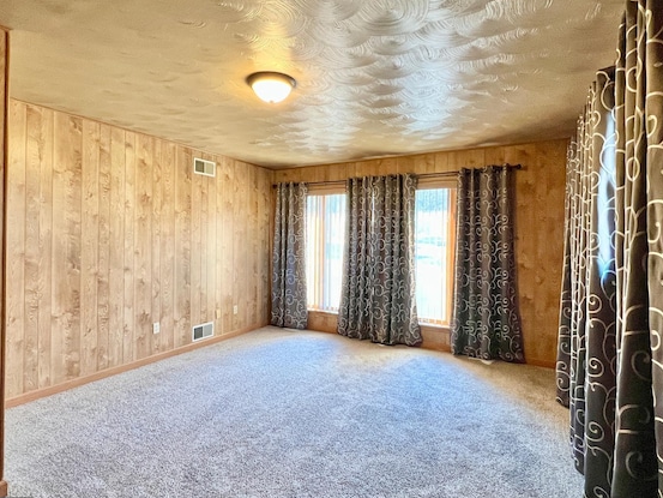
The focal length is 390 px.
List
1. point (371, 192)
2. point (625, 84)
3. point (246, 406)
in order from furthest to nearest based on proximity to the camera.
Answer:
point (371, 192) > point (246, 406) > point (625, 84)

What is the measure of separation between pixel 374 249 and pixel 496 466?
2.79 metres

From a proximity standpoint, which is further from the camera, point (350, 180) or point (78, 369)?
point (350, 180)

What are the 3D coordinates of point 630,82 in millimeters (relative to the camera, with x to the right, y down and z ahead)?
(1104, -618, 1437)

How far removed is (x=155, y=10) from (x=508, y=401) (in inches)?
136

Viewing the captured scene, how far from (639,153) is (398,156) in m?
3.34

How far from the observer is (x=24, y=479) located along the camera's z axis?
6.56 feet

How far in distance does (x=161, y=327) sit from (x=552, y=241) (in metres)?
4.07

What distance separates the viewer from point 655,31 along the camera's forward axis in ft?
4.00

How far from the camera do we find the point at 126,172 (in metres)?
3.58

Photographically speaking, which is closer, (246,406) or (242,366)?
(246,406)

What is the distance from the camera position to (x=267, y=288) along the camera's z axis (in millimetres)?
5556

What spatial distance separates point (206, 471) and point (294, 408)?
886mm

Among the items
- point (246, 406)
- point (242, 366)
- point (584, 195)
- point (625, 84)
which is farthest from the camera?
point (242, 366)

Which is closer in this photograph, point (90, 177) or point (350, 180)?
point (90, 177)

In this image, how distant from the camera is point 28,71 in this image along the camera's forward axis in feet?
7.52

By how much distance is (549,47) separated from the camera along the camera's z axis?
6.49 feet

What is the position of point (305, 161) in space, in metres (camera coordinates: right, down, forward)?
(-0.34, -1.12, 4.89)

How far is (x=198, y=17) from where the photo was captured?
5.64 ft

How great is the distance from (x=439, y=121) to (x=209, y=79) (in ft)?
6.19

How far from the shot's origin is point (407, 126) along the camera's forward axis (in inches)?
133

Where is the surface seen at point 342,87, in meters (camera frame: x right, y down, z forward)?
(0.07, -1.06, 2.51)

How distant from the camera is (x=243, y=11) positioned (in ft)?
5.50
